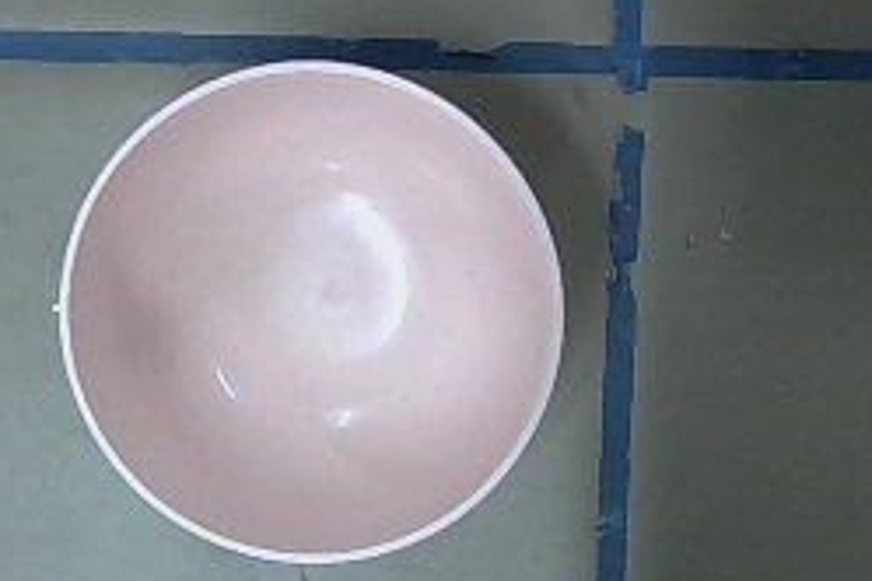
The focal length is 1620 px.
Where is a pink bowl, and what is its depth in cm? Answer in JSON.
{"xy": [316, 313], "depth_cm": 53.8}
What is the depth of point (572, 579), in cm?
55.5
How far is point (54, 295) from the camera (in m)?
0.549
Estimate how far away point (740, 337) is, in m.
0.544
